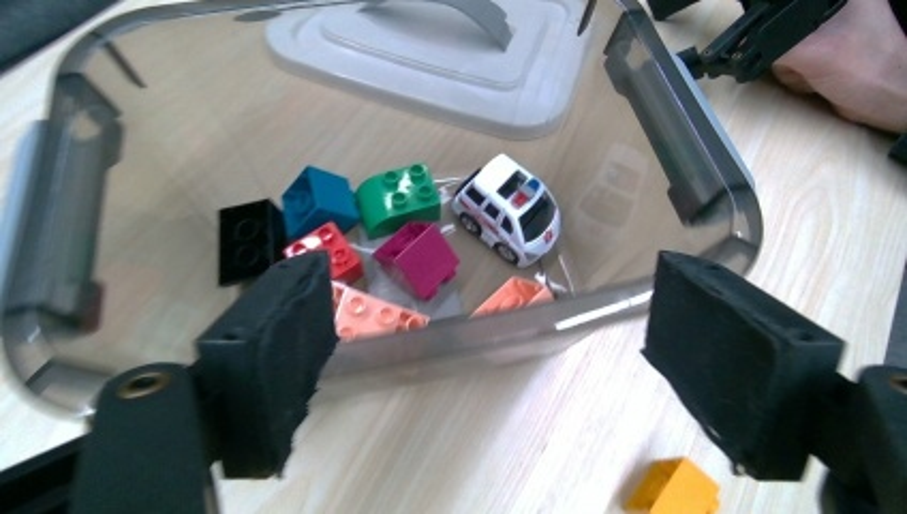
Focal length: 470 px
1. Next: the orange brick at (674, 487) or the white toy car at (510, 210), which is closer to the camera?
Between the orange brick at (674, 487) and the white toy car at (510, 210), the lens is nearest to the orange brick.
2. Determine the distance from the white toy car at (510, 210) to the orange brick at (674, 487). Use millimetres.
From the white toy car at (510, 210) to the orange brick at (674, 487) it is 154 millimetres.
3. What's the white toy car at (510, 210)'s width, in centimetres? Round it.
Edge to edge, the white toy car at (510, 210) spans 7 centimetres.
